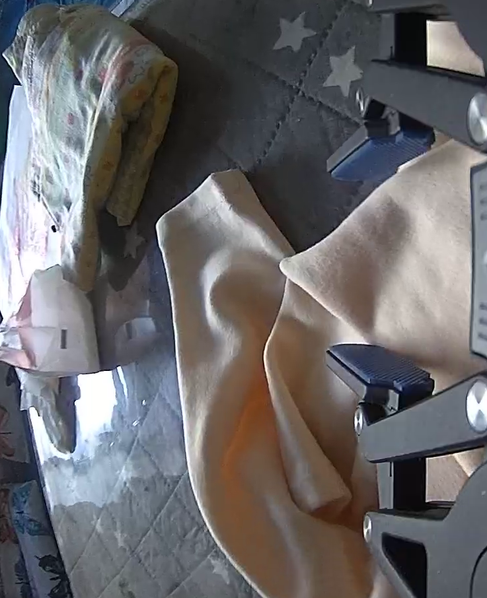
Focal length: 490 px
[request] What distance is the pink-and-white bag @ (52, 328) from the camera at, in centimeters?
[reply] 35.8cm
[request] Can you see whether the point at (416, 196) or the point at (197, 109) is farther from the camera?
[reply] the point at (197, 109)
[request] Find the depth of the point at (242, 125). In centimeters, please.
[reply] 25.2cm
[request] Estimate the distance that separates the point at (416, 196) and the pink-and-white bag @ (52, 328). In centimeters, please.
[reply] 29.5cm
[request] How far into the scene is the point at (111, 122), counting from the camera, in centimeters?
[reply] 27.3cm
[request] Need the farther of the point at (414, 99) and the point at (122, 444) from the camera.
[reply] the point at (122, 444)
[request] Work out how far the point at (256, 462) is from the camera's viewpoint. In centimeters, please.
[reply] 17.1cm
